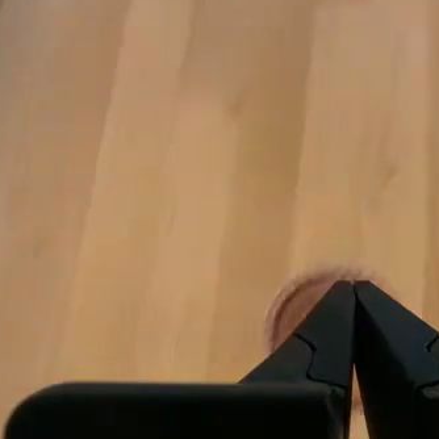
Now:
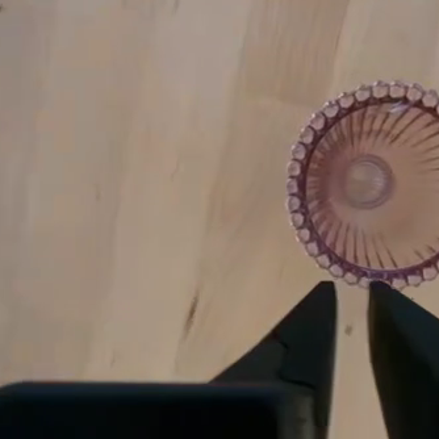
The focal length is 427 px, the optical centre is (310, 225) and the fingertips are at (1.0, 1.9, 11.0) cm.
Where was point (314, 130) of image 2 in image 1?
[282, 300]
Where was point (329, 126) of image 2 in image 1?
[290, 299]
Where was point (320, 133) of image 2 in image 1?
[285, 302]
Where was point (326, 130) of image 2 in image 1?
[289, 301]
